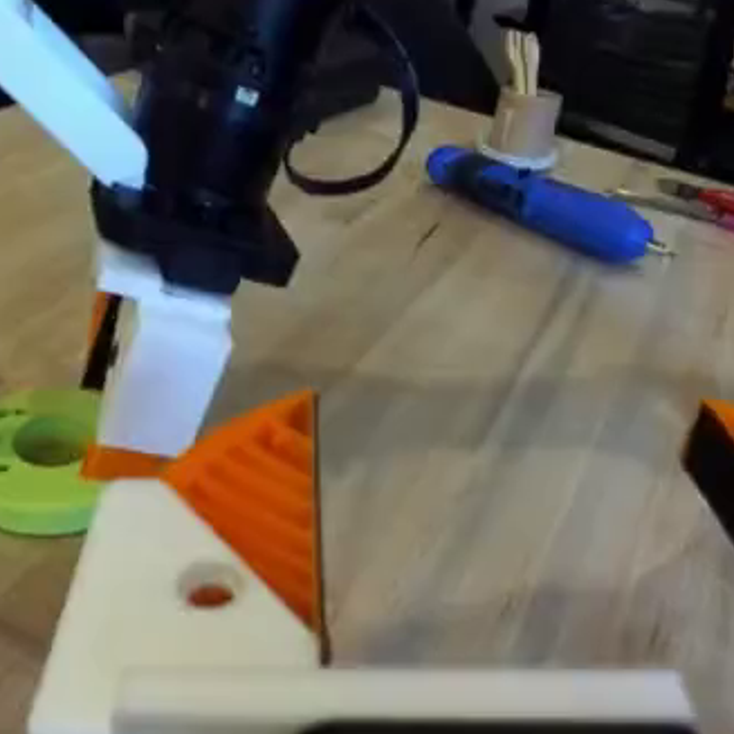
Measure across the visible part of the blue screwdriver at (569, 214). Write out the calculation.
Physical span ≈ 21.8 cm
Edges: (430, 159), (668, 254)
Span in pixels = √((668 - 430)² + (254 - 159)²) = 256 px
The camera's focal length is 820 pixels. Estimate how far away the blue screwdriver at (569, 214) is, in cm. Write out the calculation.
Distance from the camera = focal length × physical span / span in pixels = 820 × 21.8 / 256 = 69.8 cm
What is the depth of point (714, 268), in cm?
68.3
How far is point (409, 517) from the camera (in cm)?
40.2
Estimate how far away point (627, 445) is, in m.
0.47
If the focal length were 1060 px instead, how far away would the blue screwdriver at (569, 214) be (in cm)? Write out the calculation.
Distance from the camera = focal length × physical span / span in pixels = 1060 × 21.8 / 256 = 90.3 cm
